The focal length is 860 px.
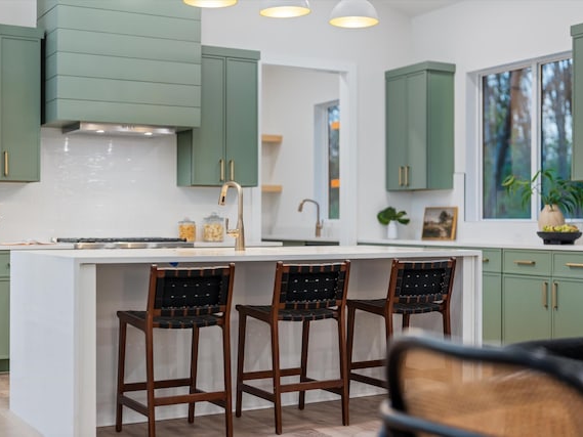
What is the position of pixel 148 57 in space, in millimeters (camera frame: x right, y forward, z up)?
(-1046, 6288, 1173)

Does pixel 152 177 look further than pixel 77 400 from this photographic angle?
Yes

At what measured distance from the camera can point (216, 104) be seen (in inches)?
268

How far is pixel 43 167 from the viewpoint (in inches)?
253

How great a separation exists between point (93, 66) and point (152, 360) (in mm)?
2999

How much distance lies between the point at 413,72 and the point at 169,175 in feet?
7.64

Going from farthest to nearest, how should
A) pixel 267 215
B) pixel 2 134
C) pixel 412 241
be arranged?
pixel 267 215 > pixel 412 241 > pixel 2 134

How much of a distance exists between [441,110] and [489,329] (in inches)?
81.9

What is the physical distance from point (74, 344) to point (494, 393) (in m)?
2.69

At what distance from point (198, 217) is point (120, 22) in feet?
5.61

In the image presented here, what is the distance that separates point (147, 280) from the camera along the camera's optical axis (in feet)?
13.9

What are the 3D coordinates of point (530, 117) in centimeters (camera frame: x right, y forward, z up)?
(191, 691, 81)

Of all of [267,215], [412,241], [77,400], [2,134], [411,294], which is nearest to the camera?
[77,400]

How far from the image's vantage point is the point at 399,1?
776cm

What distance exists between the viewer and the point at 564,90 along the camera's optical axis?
21.7 ft

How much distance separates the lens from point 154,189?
6862mm

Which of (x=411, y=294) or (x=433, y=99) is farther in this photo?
(x=433, y=99)

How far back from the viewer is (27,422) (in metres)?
4.30

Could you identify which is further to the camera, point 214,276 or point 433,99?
point 433,99

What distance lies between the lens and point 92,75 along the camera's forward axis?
6.06 m

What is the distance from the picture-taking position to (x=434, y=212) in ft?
25.2

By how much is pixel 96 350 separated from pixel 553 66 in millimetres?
4331

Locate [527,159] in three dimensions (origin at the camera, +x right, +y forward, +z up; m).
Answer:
(1.90, 6.96, 0.48)
